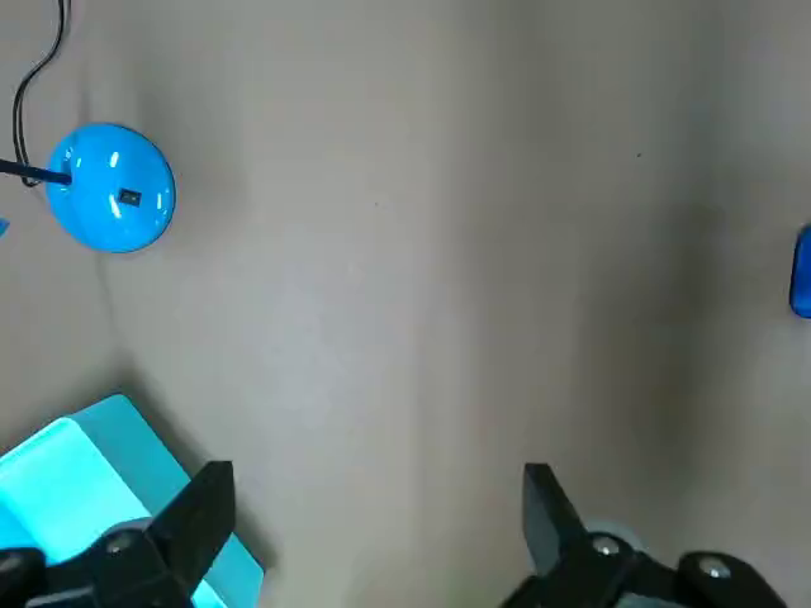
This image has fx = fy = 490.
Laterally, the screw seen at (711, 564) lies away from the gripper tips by 0.065 meters right.
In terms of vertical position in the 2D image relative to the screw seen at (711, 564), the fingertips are further up.
